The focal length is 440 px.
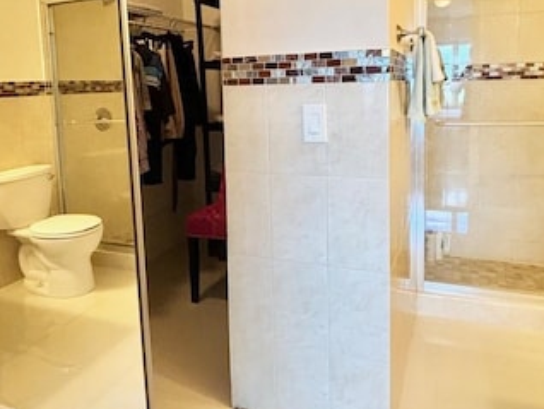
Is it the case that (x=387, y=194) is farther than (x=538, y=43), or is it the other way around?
(x=538, y=43)

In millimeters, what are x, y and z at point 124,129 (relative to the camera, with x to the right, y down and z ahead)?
(-349, -187, 1035)

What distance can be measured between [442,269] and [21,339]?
2.19 metres

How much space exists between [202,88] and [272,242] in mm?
1476

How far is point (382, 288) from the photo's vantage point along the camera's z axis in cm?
148

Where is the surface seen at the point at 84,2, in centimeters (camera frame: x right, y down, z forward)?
(-49, -54, 110)

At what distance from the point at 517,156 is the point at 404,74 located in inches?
63.9

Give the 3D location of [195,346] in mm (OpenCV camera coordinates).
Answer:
(-356, 647, 2243)

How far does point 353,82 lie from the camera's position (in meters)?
1.33

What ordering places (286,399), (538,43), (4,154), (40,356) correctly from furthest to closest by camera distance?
(538,43)
(286,399)
(40,356)
(4,154)

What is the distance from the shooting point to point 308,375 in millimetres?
1667

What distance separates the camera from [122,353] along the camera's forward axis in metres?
1.37

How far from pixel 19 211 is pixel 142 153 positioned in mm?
1236

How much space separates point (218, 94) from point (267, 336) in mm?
1808

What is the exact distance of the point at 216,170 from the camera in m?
3.06

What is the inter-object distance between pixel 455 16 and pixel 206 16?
168 cm

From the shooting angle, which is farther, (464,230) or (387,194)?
(464,230)

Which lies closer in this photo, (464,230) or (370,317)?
(370,317)

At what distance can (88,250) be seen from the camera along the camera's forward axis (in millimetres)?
1275

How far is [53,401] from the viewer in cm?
139

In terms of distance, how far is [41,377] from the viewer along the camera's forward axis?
133cm

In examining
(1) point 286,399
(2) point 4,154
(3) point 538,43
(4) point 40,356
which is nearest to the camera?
(2) point 4,154

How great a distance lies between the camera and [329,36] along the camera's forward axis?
1316 millimetres
